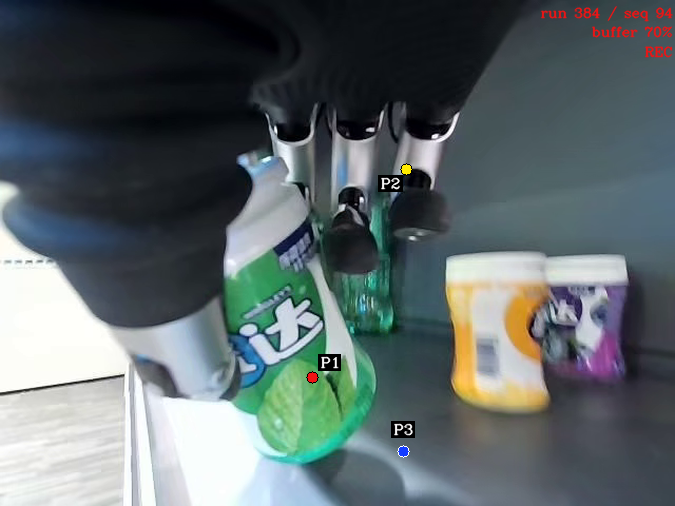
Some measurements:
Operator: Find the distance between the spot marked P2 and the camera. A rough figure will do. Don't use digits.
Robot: one hundred twenty-one millimetres
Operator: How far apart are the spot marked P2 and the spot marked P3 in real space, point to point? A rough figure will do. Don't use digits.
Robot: one hundred twenty-eight millimetres
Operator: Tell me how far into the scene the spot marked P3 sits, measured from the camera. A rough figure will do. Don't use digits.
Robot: one hundred fifty-seven millimetres
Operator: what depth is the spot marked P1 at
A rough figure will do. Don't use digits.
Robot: one hundred six millimetres
